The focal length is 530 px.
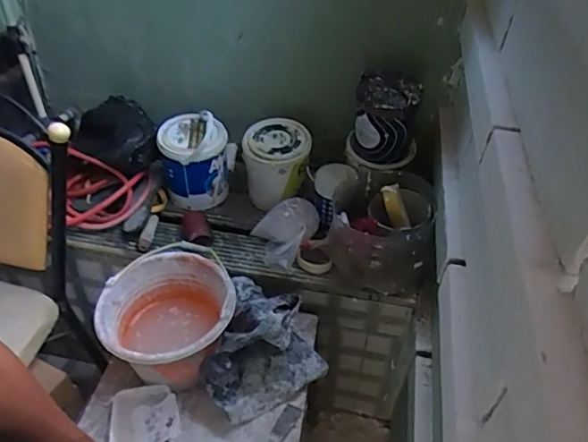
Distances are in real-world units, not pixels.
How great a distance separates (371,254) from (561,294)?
23.82 inches

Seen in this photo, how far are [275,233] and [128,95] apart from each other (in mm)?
587

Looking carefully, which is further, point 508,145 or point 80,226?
point 80,226

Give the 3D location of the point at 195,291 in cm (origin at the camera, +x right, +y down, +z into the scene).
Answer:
(-22.5, 16.0, 119.5)

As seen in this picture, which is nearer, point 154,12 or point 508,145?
point 508,145

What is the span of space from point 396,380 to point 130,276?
0.753 metres

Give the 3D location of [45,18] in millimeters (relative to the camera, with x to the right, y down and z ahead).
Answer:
(-651, -529, 1373)

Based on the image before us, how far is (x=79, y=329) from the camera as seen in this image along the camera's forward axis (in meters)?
1.420

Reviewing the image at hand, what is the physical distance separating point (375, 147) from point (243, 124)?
1.490ft

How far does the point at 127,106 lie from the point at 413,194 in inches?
31.03

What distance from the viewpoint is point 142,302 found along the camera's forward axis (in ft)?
3.833

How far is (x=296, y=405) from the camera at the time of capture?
1.082 metres

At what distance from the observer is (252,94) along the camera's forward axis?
4.876ft

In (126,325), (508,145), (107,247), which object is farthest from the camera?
(107,247)

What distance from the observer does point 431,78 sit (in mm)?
1308

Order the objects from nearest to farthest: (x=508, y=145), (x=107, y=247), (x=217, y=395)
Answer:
(x=508, y=145) < (x=217, y=395) < (x=107, y=247)

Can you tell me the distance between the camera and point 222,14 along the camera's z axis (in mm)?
1328

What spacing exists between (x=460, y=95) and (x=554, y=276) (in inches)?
31.48

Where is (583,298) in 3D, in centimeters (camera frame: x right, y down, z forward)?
(27.0, 7.2, 49.1)

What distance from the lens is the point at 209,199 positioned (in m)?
1.399

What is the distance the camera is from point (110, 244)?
1288mm

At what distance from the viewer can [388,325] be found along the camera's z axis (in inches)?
50.23

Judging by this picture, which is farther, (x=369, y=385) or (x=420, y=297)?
(x=369, y=385)
